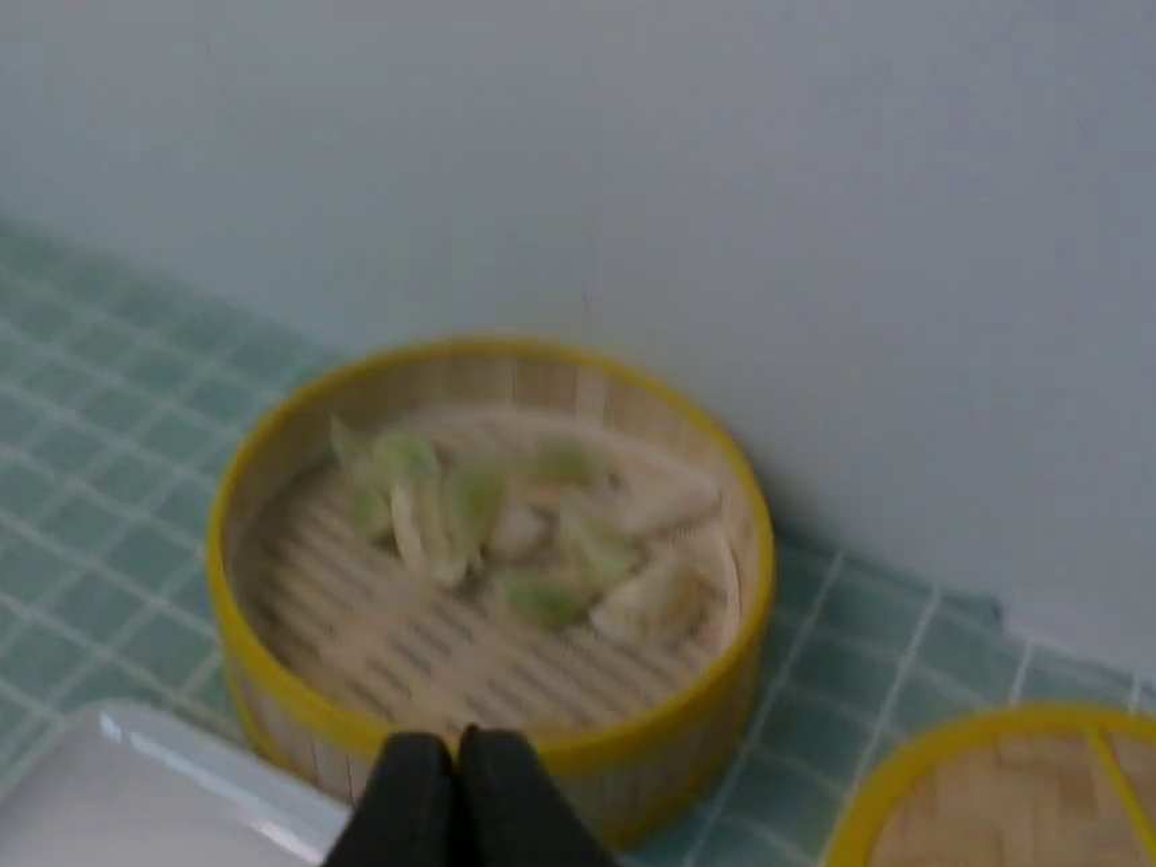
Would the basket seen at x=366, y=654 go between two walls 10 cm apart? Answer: No.
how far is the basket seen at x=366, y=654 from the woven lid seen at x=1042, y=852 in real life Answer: 28.9 cm.
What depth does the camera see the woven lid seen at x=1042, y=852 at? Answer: 48.1 cm.
